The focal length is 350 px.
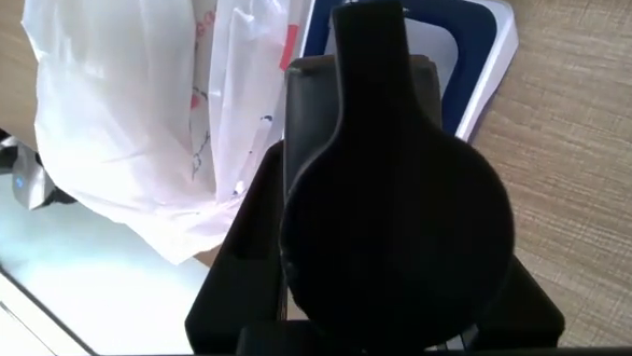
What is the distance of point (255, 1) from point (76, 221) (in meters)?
1.955

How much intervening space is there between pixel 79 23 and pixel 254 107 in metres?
0.201

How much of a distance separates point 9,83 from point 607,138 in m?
0.612

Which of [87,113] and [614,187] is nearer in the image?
[614,187]

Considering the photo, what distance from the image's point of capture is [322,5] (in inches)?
6.76

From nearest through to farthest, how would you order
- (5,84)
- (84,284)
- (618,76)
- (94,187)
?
(618,76), (94,187), (5,84), (84,284)

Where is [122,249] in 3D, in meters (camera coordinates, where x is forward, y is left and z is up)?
(1.574, 0.871, -0.321)

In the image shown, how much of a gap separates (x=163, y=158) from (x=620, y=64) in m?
0.294

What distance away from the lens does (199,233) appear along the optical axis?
0.258m

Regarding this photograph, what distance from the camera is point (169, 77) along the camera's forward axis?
0.984 ft

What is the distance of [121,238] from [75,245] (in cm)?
38.2

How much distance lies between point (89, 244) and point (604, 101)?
1.996m

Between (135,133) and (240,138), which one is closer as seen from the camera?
(240,138)

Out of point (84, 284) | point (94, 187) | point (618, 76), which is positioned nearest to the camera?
point (618, 76)

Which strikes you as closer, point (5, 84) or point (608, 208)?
point (608, 208)

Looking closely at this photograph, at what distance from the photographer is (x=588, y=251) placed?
17.6 cm

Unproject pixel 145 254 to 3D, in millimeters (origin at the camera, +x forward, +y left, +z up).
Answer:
(1499, 727, -324)

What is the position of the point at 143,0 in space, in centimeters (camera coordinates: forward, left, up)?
(27.8, 13.9, 14.3)

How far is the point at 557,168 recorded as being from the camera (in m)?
0.178

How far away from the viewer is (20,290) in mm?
2091

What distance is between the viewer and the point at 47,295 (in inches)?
76.13

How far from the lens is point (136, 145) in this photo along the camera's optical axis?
27.9cm

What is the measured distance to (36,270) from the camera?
197.7cm
